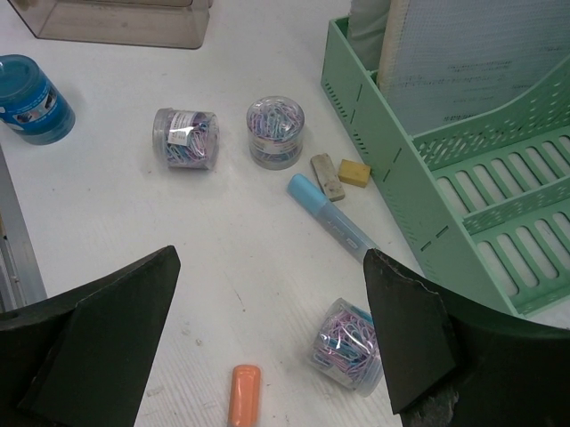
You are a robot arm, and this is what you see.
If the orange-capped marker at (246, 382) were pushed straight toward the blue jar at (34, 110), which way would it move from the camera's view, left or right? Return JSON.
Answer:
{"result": "left"}
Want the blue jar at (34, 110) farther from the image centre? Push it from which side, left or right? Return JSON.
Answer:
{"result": "right"}
